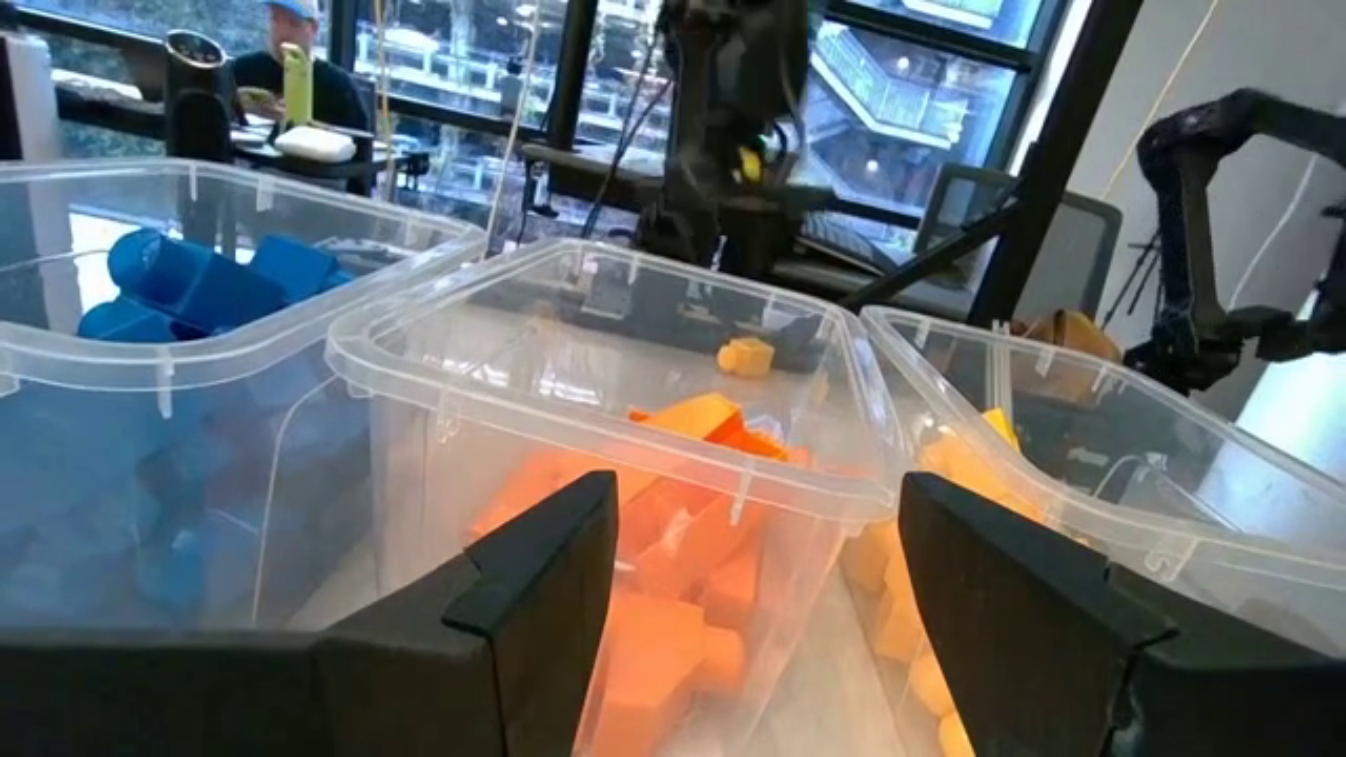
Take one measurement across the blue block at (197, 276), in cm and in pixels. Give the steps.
Actual size ~ 3.2 cm
Edge pixels: (178, 320), (209, 251)
Apparent size = sqrt((209 - 178)**2 + (320 - 251)**2) = 76 px
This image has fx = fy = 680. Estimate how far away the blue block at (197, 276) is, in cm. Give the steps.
Depth = focal length * actual size / apparent size = 680 * 3.2 / 76 = 28.6 cm
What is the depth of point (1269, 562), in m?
0.21
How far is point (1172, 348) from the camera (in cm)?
77.3
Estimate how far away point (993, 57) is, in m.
3.36
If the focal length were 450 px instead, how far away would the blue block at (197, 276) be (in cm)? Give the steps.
Depth = focal length * actual size / apparent size = 450 * 3.2 / 76 = 18.9 cm
